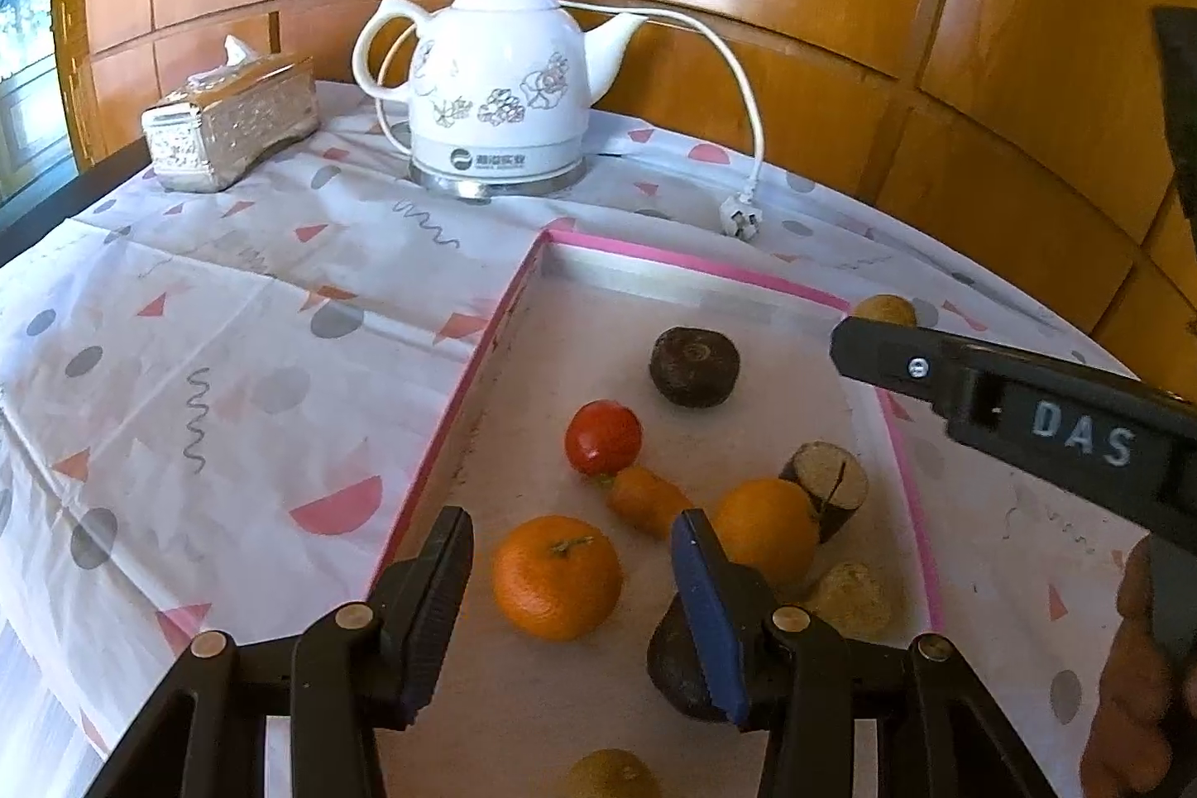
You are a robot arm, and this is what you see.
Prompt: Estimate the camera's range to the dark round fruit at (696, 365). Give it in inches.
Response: 8.5in

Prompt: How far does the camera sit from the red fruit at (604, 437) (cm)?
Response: 18.3cm

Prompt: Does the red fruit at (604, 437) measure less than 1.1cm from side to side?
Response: nope

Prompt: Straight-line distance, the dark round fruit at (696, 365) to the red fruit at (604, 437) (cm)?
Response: 6.0cm

